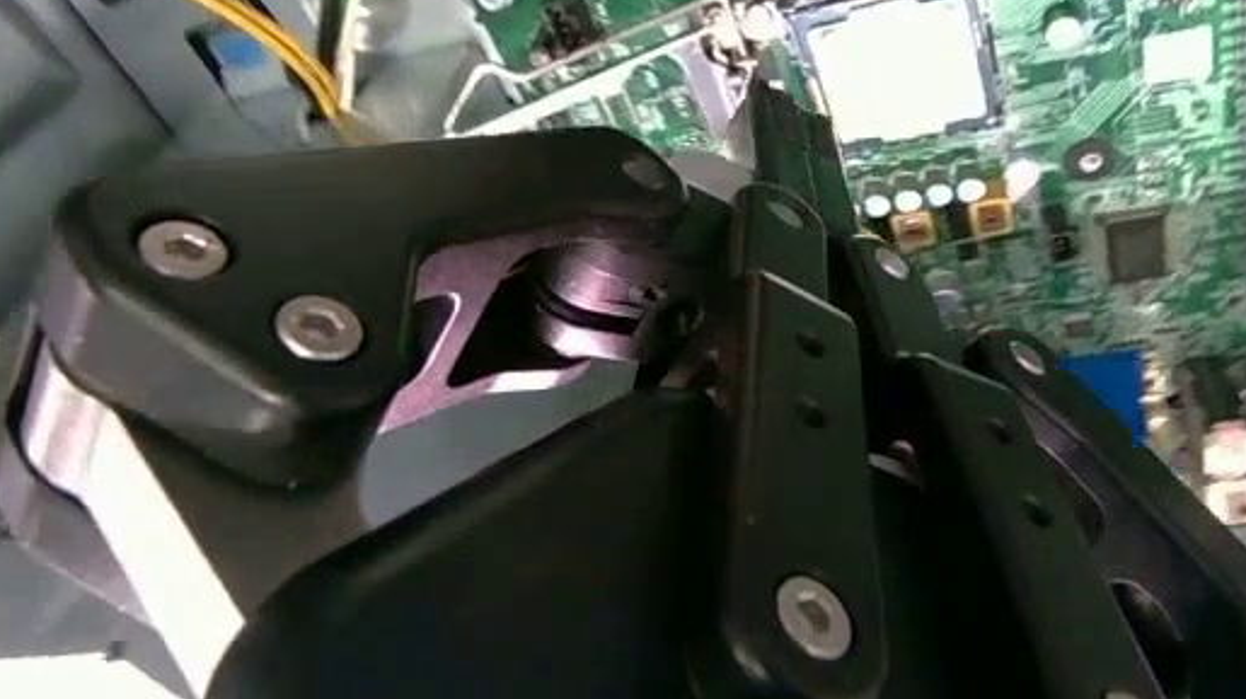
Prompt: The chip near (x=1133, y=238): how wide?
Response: 1.4 cm.

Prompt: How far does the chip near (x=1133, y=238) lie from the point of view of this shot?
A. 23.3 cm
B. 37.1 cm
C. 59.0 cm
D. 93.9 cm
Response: A

